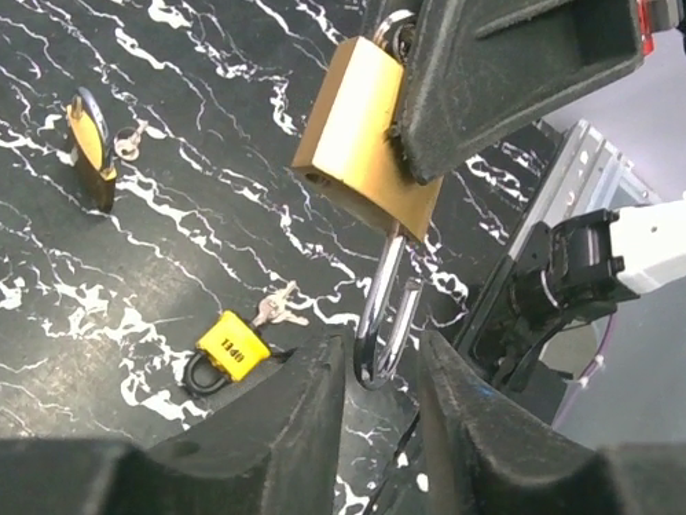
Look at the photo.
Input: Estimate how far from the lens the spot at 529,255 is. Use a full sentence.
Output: The image puts the spot at 529,255 at a depth of 643 millimetres.
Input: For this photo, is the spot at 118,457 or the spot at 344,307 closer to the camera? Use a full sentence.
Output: Comparing the spot at 118,457 and the spot at 344,307, the smaller distance from the camera belongs to the spot at 118,457.
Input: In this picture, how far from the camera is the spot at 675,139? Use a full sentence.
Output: The spot at 675,139 is at a depth of 716 millimetres.
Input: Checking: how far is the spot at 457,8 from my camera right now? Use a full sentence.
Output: Measured from the camera, the spot at 457,8 is 129 millimetres away.
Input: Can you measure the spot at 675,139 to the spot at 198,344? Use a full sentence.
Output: A straight line from the spot at 675,139 to the spot at 198,344 would be 623 millimetres long.
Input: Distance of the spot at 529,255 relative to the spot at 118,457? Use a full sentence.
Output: The straight-line distance between the spot at 118,457 and the spot at 529,255 is 648 millimetres.
